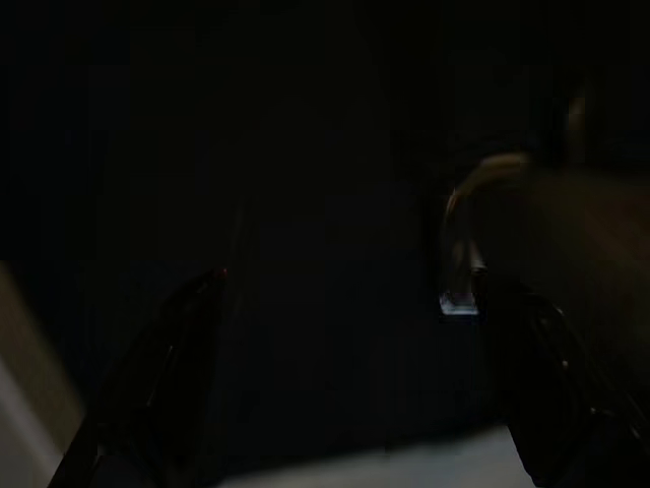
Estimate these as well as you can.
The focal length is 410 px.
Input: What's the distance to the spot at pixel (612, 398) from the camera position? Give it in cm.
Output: approximately 6.4 centimeters
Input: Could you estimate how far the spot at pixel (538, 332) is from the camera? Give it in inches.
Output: approximately 3.0 inches
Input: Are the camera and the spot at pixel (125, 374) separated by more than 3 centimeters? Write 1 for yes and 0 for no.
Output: 1
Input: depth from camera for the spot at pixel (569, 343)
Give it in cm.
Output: approximately 7.4 centimeters
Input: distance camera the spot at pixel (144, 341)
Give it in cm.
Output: approximately 7.7 centimeters
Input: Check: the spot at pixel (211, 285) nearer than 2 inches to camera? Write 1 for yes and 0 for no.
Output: 0
